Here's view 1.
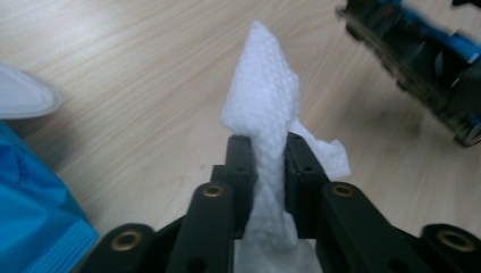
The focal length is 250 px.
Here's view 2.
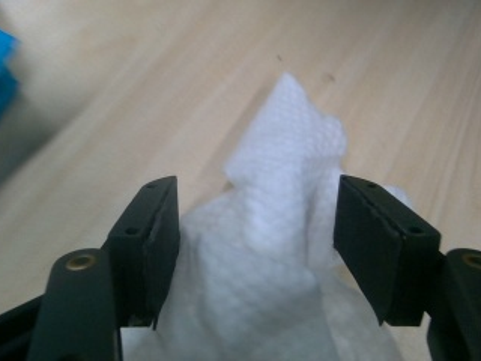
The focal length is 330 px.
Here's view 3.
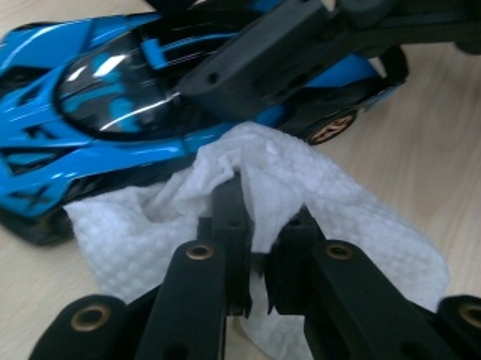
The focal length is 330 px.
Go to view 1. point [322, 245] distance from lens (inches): 2.8
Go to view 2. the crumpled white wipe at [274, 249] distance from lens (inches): 3.5
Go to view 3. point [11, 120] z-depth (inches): 3.6
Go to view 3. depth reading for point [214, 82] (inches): 3.2
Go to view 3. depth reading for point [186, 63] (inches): 3.8
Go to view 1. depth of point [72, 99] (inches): 6.7
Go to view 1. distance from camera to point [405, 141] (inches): 7.8
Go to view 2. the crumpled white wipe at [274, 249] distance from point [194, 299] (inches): 1.0
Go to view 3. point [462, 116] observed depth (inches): 6.5
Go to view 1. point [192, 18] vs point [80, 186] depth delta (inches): 3.5
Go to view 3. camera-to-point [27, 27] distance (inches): 3.9
